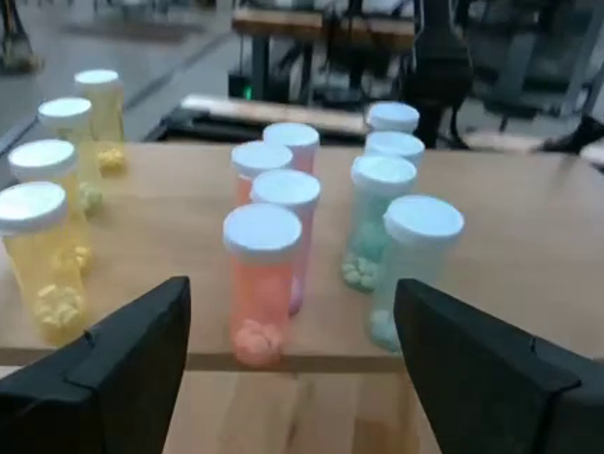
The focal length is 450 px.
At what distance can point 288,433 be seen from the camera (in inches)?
12.17

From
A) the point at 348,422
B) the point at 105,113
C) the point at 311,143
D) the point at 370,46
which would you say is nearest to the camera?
the point at 311,143

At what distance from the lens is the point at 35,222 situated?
14.6 cm

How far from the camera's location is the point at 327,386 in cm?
34.4

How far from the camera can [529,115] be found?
196.1 centimetres

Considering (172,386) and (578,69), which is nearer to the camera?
(172,386)

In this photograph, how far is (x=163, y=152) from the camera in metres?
0.32

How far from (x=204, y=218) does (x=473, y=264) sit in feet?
0.48

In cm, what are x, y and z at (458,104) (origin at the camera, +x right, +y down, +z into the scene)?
(19.7, -15.6, 59.0)

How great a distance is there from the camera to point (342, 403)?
333 mm

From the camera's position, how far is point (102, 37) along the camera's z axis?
442.1cm

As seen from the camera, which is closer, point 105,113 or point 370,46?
point 105,113

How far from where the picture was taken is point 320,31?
1.52 m

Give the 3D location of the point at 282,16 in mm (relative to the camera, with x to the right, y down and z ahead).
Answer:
(-71, -733, 1556)

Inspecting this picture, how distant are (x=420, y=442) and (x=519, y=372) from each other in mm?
281

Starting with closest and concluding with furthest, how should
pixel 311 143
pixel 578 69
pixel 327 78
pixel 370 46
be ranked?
pixel 311 143
pixel 370 46
pixel 578 69
pixel 327 78

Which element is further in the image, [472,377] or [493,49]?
[493,49]

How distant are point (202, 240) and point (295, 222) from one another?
97 millimetres

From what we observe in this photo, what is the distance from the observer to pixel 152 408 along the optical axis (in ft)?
0.25

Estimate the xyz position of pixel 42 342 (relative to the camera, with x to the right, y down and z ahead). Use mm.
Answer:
(-107, 48, 177)

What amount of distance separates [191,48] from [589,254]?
14.616ft

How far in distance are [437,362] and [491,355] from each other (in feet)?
0.06

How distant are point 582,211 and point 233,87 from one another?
1.96 meters
